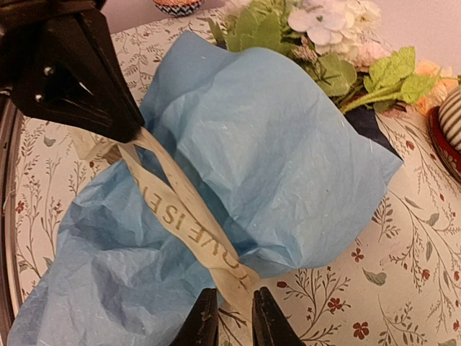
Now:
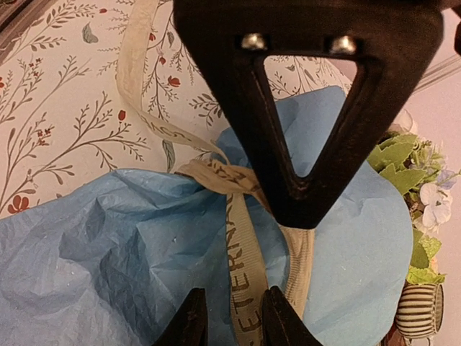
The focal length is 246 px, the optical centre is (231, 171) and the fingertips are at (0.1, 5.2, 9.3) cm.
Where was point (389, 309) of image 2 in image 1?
[340, 134]
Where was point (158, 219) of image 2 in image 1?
[111, 193]
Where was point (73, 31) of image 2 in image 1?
[40, 147]
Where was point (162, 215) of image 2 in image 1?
[111, 188]
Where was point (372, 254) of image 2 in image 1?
[248, 100]
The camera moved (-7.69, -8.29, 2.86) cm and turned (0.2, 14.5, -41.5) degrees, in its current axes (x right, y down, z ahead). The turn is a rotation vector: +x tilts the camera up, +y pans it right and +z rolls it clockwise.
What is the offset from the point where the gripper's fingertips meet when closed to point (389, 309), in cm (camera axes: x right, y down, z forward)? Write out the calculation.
Same point in image 1: (340, 134)
Lens distortion: too large to triangulate
Depth: about 12.5 cm
Right of the camera: about 10.7 cm
Down from the camera: about 9.4 cm
From the fingertips = (right, down, depth) - fingertips = (10.7, 9.4, 12.5) - (0.1, 5.2, 9.3) = (10.6, 4.2, 3.2) cm
Would closing now pinch that exact spot? no
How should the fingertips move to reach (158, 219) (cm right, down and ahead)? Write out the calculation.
Same point in image 1: (111, 193)
Lens distortion: too large to triangulate
Depth: about 10.8 cm
Right of the camera: about -3.4 cm
Down from the camera: about 2.2 cm
From the fingertips = (right, down, depth) - fingertips = (-3.4, 2.2, 10.8) - (0.1, 5.2, 9.3) = (-3.5, -3.0, 1.5) cm
Would closing now pinch that exact spot? no
